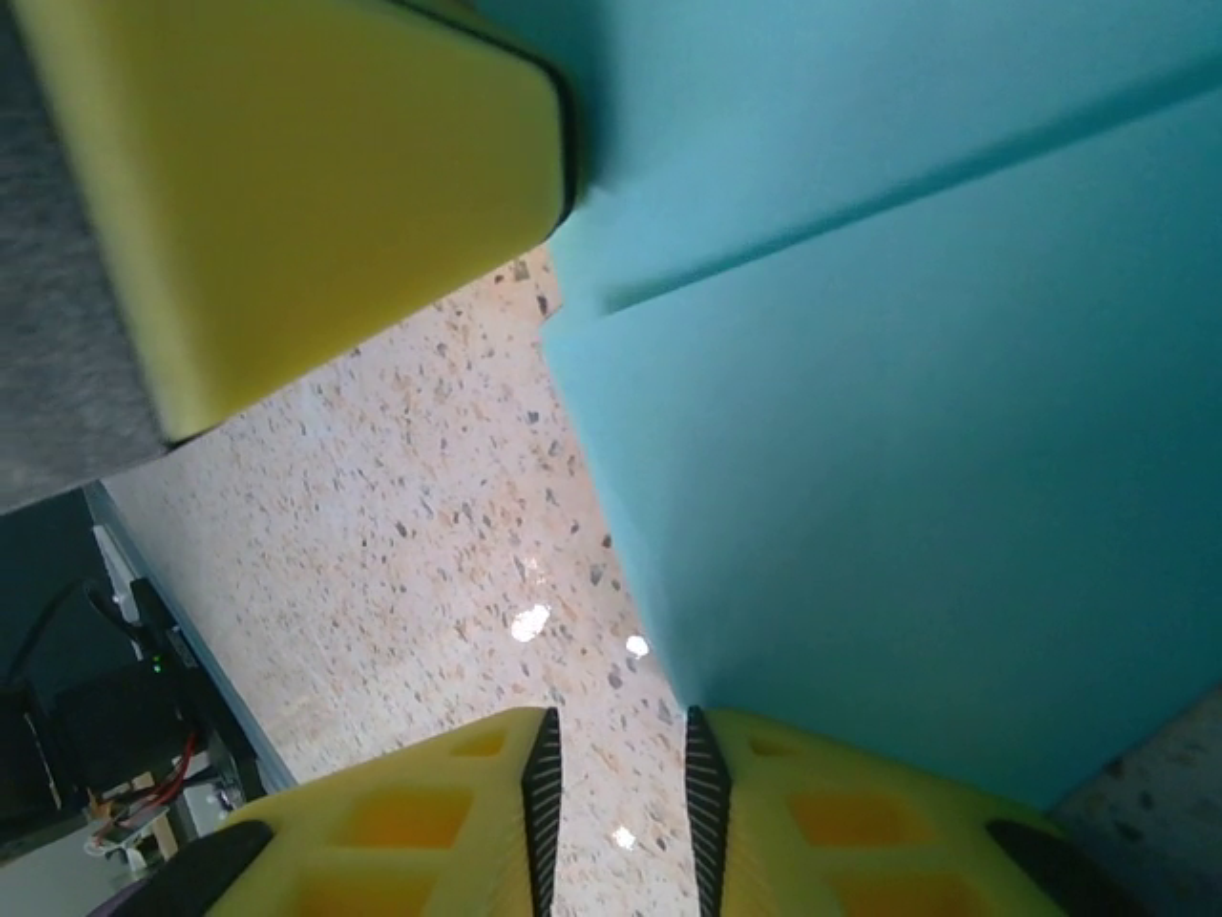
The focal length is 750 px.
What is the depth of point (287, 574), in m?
0.229
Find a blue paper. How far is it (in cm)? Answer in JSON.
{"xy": [905, 453], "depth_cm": 6.2}
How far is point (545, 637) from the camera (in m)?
0.120
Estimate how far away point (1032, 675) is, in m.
0.060
